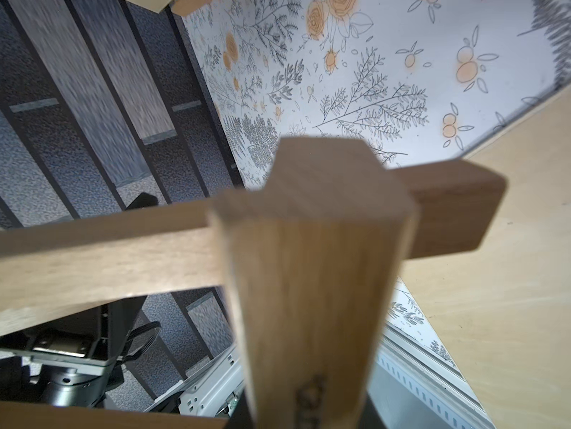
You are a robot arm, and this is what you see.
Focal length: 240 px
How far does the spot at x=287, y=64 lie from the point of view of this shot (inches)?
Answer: 12.0 in
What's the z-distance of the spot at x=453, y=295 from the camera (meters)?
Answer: 0.230 m
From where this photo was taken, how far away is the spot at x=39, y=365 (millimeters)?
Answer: 230 mm
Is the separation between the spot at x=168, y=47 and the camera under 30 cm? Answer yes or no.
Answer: no
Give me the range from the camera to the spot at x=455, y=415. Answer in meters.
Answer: 0.302 m
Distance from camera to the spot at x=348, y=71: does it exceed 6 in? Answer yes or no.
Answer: yes
